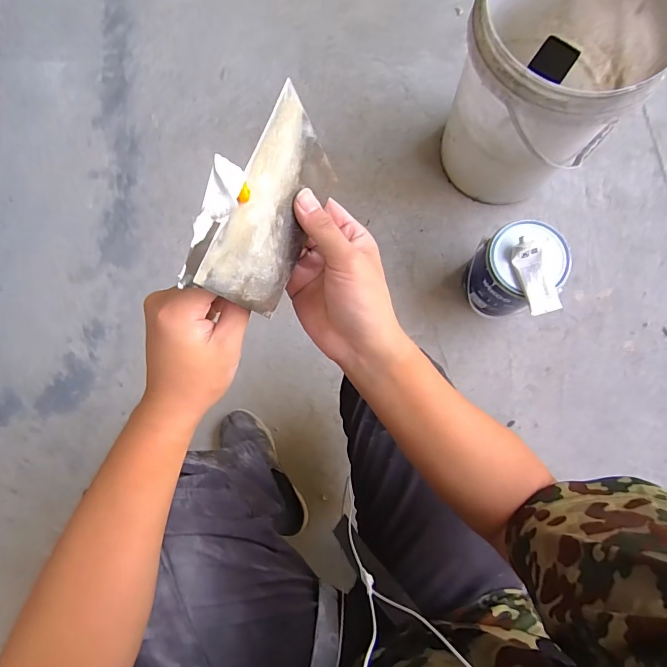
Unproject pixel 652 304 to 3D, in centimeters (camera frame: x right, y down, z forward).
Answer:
(69.6, -6.4, 84.3)

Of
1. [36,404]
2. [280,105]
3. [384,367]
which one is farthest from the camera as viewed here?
[36,404]

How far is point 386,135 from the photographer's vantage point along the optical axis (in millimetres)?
919

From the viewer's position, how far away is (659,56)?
0.611 metres

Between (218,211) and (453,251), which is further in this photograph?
(453,251)

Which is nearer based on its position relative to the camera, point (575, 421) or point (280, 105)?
point (280, 105)

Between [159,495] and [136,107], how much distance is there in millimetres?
994

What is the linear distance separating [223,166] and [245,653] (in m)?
0.390

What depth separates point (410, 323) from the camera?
825 mm

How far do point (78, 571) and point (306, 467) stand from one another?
565 millimetres

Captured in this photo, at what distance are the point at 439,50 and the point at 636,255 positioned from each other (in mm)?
669

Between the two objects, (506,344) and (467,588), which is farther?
(506,344)

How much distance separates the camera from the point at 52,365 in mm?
831

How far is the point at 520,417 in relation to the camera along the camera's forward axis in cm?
80.1

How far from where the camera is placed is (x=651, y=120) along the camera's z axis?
0.906m

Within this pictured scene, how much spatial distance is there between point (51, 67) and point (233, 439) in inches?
39.62

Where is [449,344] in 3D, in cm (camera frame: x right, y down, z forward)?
(24.8, 2.3, 82.9)

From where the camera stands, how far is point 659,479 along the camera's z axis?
0.757 m

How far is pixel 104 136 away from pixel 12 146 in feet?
0.660

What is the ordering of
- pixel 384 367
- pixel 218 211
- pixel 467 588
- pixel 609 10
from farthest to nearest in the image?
pixel 609 10, pixel 467 588, pixel 384 367, pixel 218 211

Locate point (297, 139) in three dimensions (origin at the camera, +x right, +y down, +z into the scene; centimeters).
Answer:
(-2.4, -13.0, 25.9)

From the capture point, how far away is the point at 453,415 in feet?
1.055

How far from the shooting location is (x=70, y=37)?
968 mm
